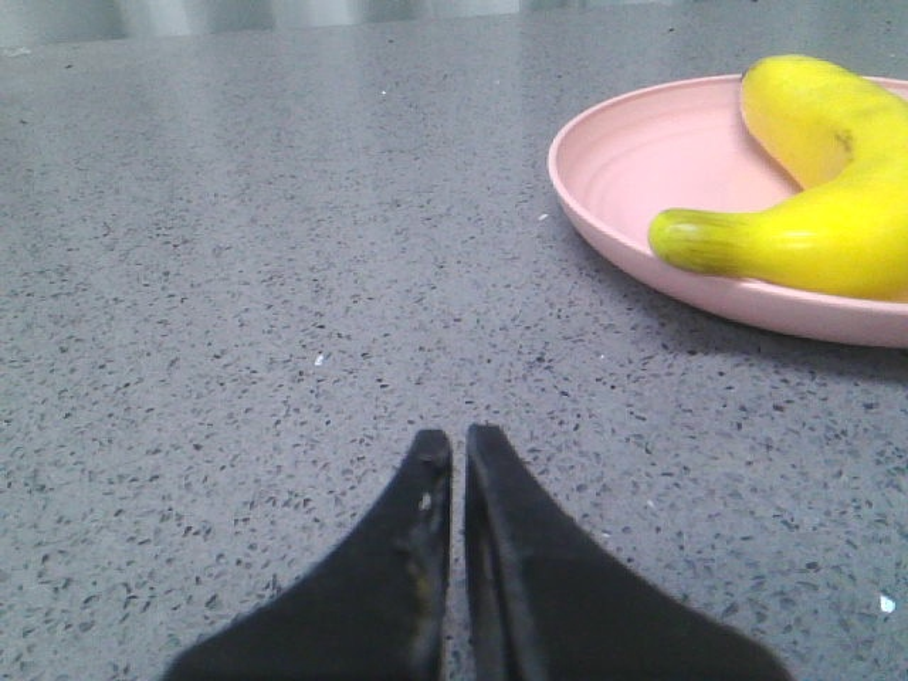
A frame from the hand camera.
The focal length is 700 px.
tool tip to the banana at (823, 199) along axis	0.094 meters
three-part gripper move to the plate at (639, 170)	right by 0.085 meters, up by 0.022 meters and forward by 0.214 meters
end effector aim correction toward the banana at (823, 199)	right by 0.103 meters and up by 0.033 meters
